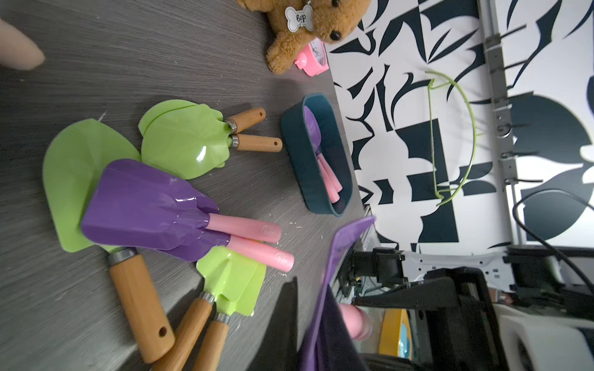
does moving the dark teal storage box seen at (295,135) to the purple shovel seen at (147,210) mean bringing it closer to the camera or farther from the camera?
closer

Answer left or right: which side of the purple shovel is the hand on in the photo?
right

To bring the purple shovel to the dark teal storage box seen at (295,135), should the robot move it toward the left or the right side of the image?
right

Does the purple shovel need to move down or up in the image so that it reaches the dark teal storage box seen at (295,135)?
up

